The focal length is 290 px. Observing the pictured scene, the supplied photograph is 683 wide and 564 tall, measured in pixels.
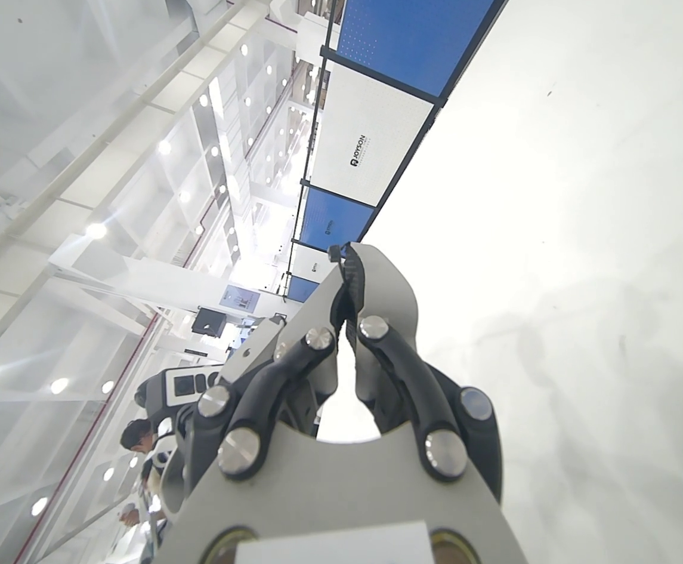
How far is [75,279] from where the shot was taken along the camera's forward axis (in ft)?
17.551

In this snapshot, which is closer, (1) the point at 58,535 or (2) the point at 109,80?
(2) the point at 109,80

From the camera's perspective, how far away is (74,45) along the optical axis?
14.341 feet

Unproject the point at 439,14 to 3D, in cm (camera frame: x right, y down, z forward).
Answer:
(66.7, -178.8, 167.2)

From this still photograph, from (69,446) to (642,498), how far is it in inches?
361.85

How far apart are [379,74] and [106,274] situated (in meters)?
6.018

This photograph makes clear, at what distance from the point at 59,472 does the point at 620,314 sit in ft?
30.778

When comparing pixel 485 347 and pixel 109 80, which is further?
pixel 109 80

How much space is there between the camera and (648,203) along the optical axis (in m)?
0.106

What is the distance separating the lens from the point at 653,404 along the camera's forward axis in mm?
89

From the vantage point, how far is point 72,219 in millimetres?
5197

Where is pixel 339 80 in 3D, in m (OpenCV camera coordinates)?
(-0.002, -1.681, 2.146)

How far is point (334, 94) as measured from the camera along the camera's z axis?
7.365 feet

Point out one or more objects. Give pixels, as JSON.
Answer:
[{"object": "tie", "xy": [334, 252]}]

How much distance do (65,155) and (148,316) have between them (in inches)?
152.24

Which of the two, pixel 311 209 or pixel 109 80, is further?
pixel 109 80

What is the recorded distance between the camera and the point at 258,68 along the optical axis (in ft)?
23.253

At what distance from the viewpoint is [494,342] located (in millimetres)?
170
